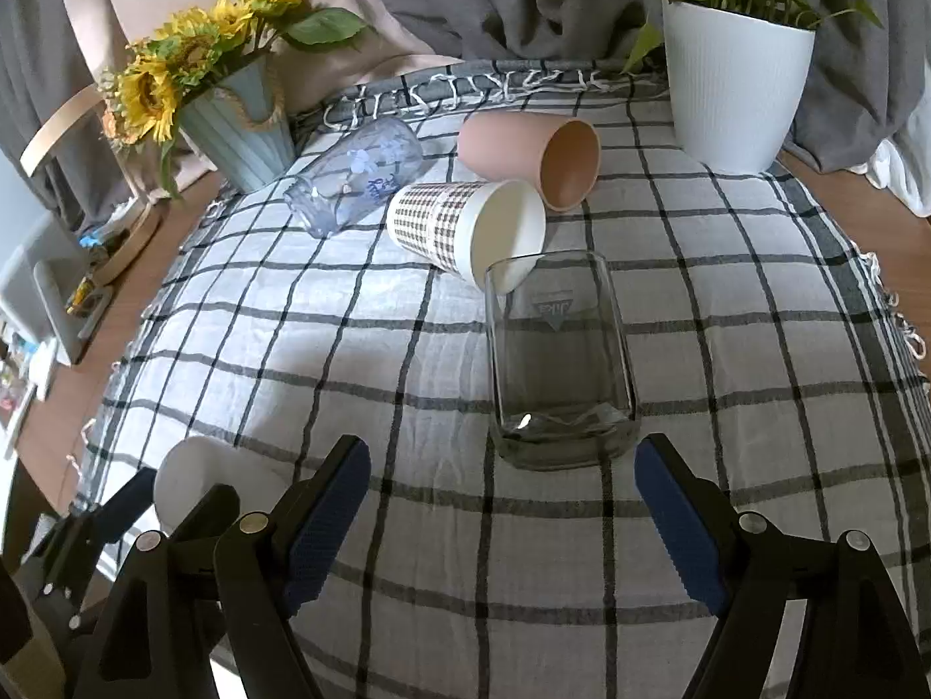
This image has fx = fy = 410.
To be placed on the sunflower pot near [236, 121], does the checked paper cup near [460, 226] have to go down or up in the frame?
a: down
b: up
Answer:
b
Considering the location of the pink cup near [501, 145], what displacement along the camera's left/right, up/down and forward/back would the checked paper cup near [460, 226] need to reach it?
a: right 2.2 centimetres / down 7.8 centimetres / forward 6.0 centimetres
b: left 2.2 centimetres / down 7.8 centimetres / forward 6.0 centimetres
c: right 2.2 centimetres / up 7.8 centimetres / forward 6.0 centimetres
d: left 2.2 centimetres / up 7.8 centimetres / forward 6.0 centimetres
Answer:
c
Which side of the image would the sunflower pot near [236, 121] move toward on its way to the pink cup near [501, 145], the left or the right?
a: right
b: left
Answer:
a
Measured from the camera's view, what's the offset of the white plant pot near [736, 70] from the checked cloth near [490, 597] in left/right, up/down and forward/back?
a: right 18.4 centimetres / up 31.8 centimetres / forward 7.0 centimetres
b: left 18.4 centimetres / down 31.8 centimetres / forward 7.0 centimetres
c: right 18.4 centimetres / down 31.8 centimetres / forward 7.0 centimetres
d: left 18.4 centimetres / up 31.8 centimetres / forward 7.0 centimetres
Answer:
a
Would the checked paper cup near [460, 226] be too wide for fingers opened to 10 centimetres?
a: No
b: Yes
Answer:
a
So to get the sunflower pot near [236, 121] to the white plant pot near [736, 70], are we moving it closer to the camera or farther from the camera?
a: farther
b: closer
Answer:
b
